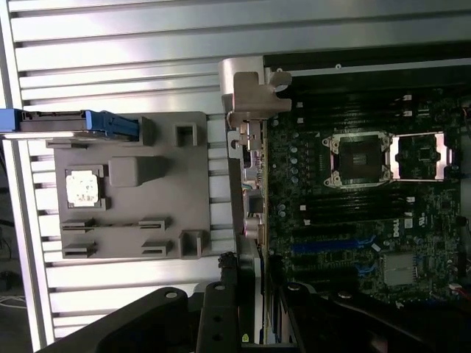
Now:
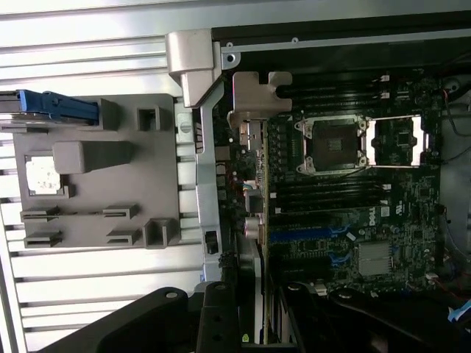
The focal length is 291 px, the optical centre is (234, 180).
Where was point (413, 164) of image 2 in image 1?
[437, 178]
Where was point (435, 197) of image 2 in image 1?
[456, 209]
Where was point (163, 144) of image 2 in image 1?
[196, 159]
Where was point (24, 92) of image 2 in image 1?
[90, 112]
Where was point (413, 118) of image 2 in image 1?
[437, 134]
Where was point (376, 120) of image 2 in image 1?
[399, 136]
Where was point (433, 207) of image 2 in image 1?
[454, 219]
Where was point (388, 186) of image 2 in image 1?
[412, 199]
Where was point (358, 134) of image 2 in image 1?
[382, 150]
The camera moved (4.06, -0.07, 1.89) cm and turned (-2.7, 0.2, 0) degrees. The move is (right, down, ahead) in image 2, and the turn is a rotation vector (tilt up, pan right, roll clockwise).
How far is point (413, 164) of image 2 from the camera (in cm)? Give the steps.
Match in image 1: (437, 178)
Lens distortion: small
Corrected for the turn = (437, 178) rotated by (2.7, -0.2, 0) degrees = (436, 164)
Parallax in x = 436 − 413 = 23 px
Pixels from centre = 436 − 234 = 202 px
Depth = (focal length × move right − pixels from centre × move ahead) ÷ parallax = (291 × 4.06 − 202 × 1.89) ÷ 23 = (1181.46 − 381.78) ÷ 23 = 799.68 ÷ 23 = 34.8 cm
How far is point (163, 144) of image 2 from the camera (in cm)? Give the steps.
Match in image 1: (196, 159)
Lens distortion: small
Corrected for the turn = (196, 159) rotated by (2.7, -0.2, 0) degrees = (195, 145)
Parallax in x = 195 − 163 = 32 px
Pixels from centre = 195 − 234 = -39 px
Depth = (focal length × move right − pixels from centre × move ahead) ÷ parallax = (291 × 4.06 − (-39) × 1.89) ÷ 32 = (1181.46 − (-73.71)) ÷ 32 = 1255.17 ÷ 32 = 39.2 cm
